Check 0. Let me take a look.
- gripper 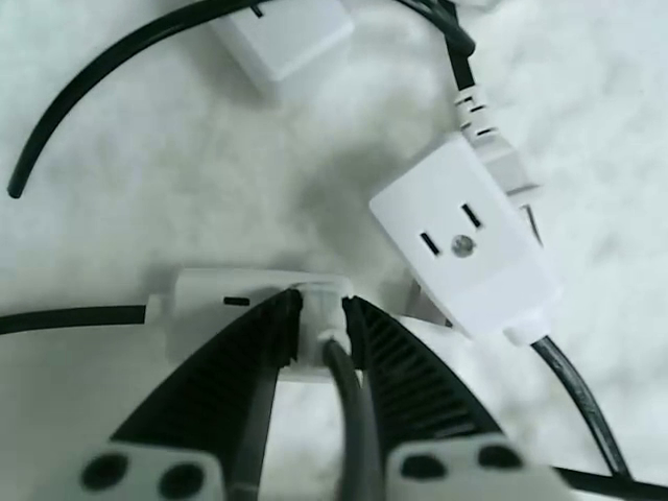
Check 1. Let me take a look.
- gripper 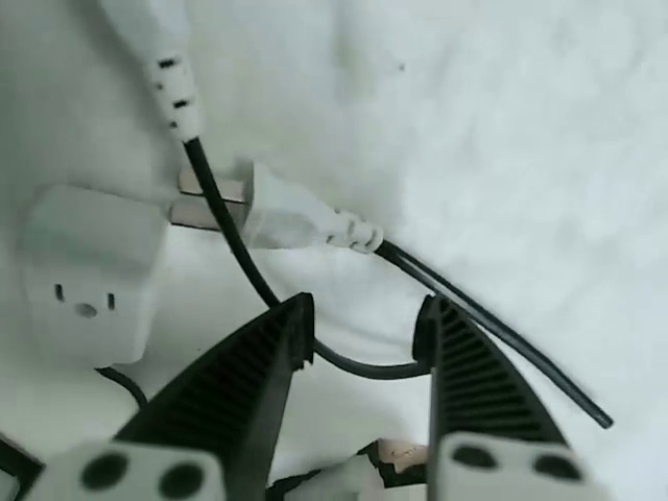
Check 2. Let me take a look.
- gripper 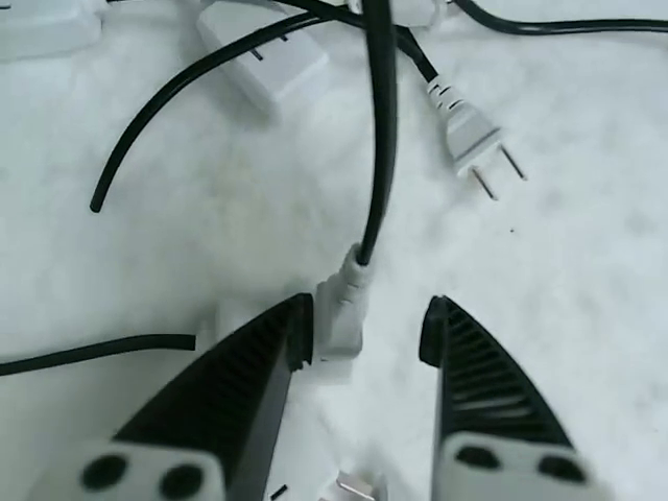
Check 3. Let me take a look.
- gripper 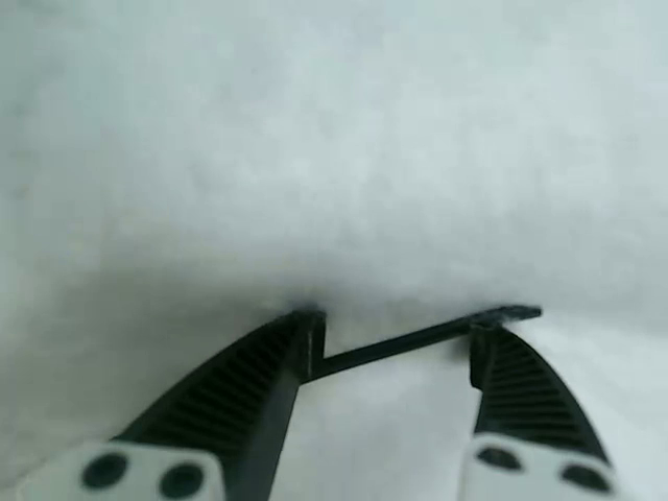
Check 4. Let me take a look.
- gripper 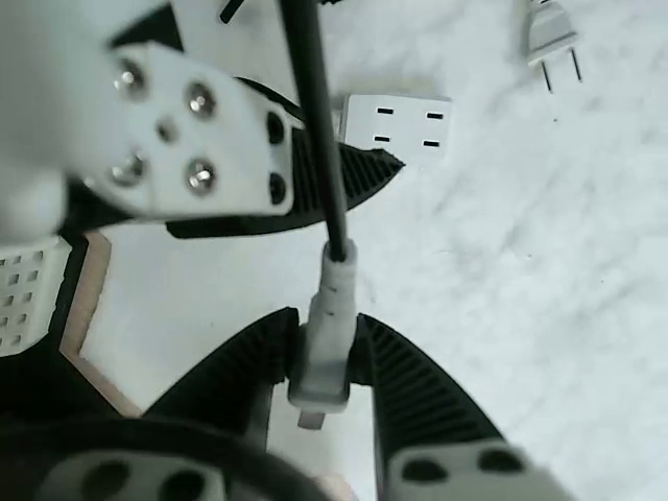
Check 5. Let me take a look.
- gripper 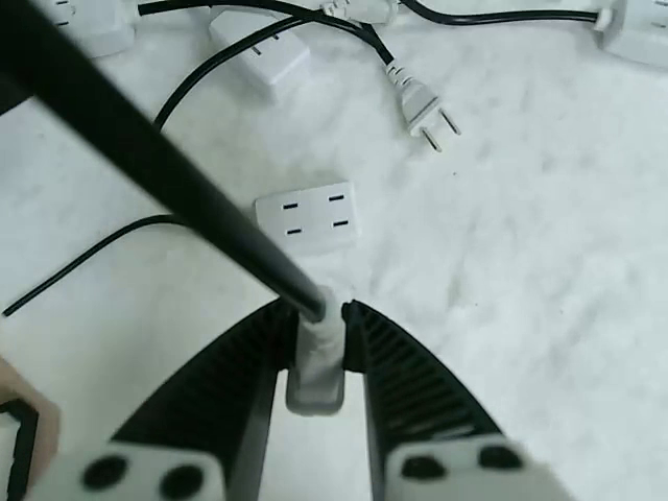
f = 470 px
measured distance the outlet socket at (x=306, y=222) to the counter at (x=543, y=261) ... 11.9 centimeters
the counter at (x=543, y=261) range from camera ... 23.5 centimeters
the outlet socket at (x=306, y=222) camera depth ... 23.6 centimeters
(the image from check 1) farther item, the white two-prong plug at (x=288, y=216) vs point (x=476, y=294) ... Point (x=476, y=294)
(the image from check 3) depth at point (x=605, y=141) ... 11.2 centimeters
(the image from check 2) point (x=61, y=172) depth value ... 19.9 centimeters
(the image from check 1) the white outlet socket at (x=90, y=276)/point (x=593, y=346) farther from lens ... Point (x=593, y=346)
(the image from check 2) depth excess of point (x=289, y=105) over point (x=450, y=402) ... 9.0 centimeters
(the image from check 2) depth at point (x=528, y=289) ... 17.8 centimeters
